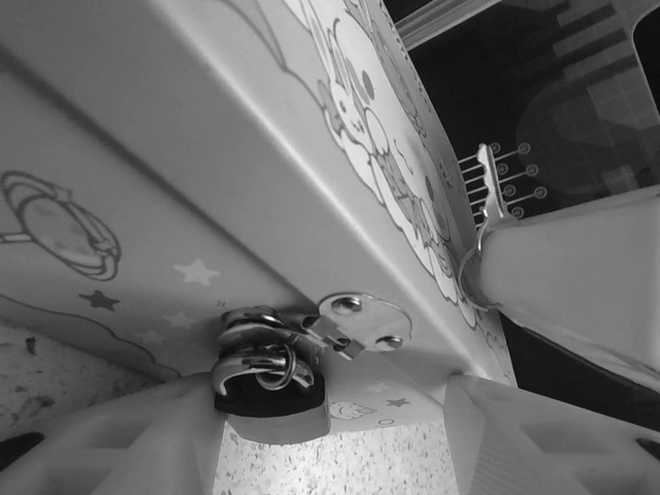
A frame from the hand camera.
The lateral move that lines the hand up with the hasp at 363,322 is 0.005 m to the right.
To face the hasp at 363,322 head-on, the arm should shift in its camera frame up.
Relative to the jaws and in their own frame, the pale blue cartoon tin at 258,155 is 0.009 m to the left, 0.061 m up and 0.020 m back.
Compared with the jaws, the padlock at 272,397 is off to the left.
